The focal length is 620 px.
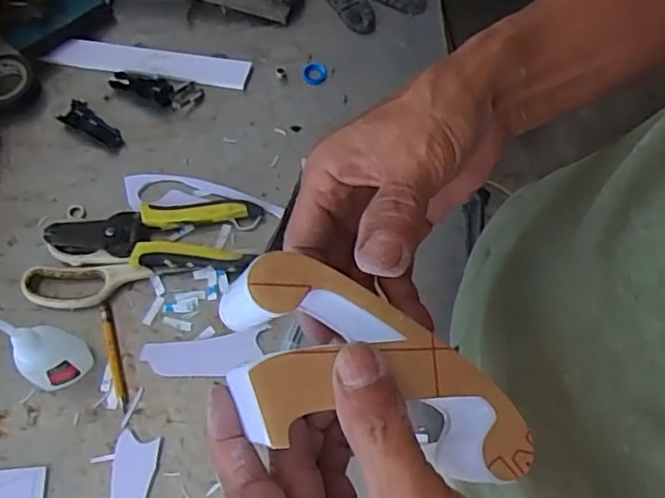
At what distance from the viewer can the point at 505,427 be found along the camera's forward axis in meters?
0.258

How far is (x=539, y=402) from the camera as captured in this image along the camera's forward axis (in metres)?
0.282

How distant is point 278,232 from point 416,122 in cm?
26.6

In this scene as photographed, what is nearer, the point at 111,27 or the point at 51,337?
the point at 51,337

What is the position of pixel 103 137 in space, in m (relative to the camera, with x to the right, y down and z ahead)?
(-0.209, -0.102, 0.571)

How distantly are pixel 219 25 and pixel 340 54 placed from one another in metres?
0.127

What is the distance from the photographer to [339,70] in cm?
60.8

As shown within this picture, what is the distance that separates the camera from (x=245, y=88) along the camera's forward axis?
0.598 metres

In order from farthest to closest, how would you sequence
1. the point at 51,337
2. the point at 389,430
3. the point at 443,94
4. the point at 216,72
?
the point at 216,72
the point at 51,337
the point at 443,94
the point at 389,430

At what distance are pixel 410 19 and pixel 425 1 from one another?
2.8cm

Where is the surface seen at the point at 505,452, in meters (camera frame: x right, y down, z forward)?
(0.071, 0.083, 0.256)

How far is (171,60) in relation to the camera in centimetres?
60.2

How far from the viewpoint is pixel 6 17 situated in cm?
60.1

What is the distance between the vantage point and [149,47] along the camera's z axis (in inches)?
24.14

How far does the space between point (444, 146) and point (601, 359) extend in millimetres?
109

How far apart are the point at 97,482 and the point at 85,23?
1.432 feet

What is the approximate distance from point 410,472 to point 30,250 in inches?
17.15

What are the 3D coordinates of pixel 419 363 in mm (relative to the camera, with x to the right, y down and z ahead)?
(35, 46, 250)

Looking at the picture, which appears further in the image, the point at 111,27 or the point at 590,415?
the point at 111,27

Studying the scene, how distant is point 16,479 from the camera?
0.449 metres

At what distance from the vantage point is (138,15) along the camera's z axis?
2.115ft

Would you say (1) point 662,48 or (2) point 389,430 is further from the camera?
(1) point 662,48

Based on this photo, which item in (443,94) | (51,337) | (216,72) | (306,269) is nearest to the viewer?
(306,269)
